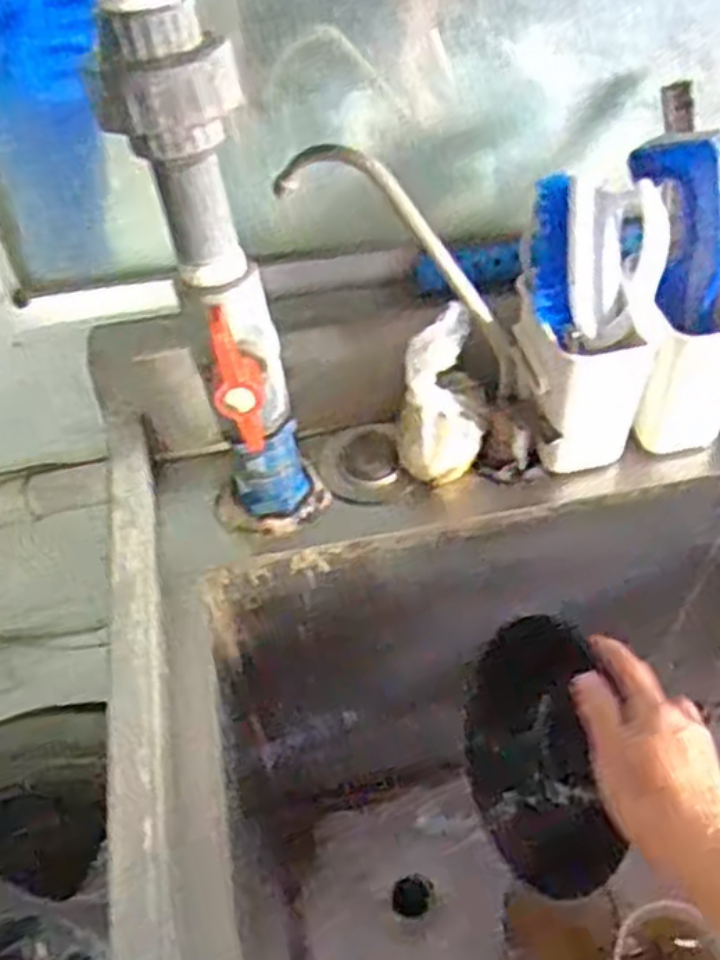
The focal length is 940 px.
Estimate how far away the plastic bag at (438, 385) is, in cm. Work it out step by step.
Edge pixels: (454, 301), (437, 486)
Real span ≈ 11.5 cm
Span in the image = √((454 - 437)² + (486 - 301)²) = 186 px
Depth = focal length × real span / span in the image = 940 × 11.5 / 186 = 58.1 cm
